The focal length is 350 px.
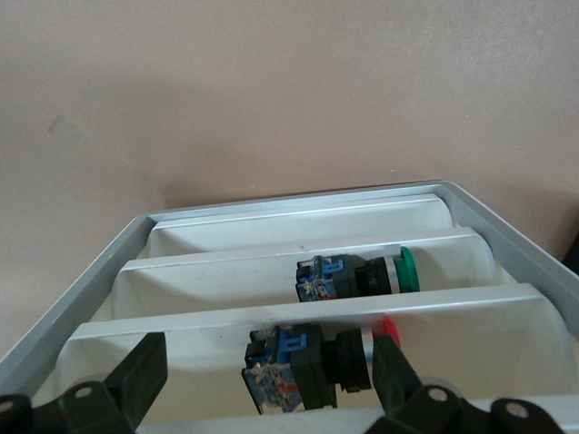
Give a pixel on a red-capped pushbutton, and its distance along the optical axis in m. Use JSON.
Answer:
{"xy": [312, 367], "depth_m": 0.164}

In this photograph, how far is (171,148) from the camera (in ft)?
1.01

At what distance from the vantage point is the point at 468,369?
0.621 ft

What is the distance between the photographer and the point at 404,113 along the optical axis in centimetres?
28.8

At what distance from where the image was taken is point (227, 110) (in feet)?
0.96

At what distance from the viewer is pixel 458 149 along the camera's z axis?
29.7 cm

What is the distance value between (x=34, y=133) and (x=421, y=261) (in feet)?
1.10

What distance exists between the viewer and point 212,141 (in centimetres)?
30.4

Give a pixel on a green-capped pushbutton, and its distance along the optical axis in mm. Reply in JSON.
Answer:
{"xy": [357, 276], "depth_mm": 227}

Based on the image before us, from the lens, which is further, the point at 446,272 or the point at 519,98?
the point at 519,98

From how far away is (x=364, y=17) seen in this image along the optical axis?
0.26m

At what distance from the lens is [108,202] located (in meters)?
0.33

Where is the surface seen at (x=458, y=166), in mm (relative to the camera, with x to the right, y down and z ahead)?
(147, -44, 304)

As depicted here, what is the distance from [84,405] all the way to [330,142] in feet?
0.82

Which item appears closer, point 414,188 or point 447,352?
point 447,352

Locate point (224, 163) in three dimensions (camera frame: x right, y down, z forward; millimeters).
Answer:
(-57, -47, 312)

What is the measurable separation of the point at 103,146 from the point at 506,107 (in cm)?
34.2

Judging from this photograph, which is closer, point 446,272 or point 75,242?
point 446,272

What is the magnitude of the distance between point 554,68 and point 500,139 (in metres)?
0.06
